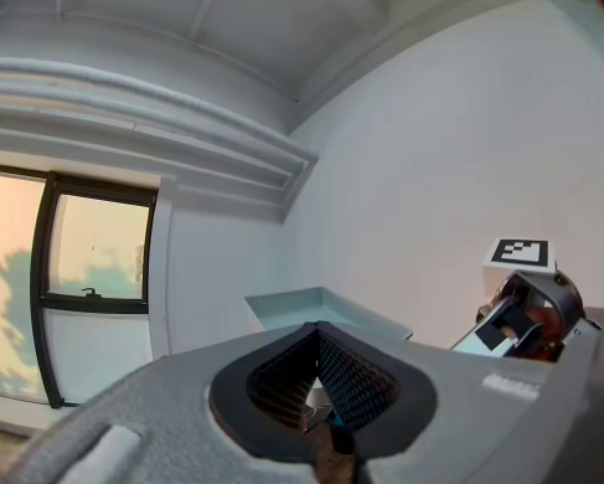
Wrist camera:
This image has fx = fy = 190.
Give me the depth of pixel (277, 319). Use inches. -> Approx. 11.5 inches
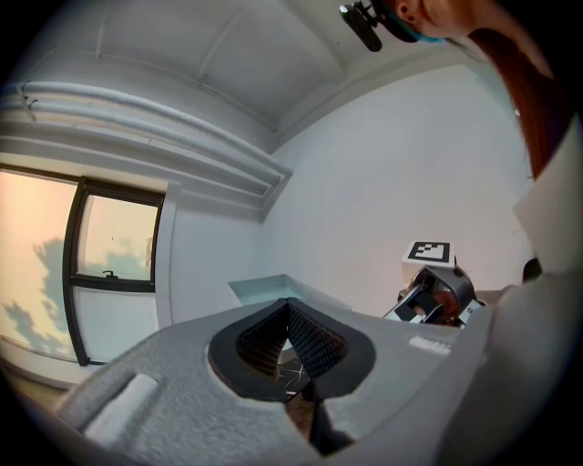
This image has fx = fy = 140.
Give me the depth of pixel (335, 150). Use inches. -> Approx. 42.7 inches
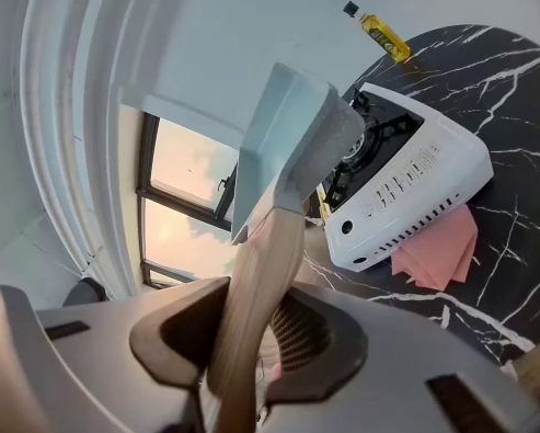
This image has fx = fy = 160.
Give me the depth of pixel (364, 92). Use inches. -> Approx. 11.9 inches
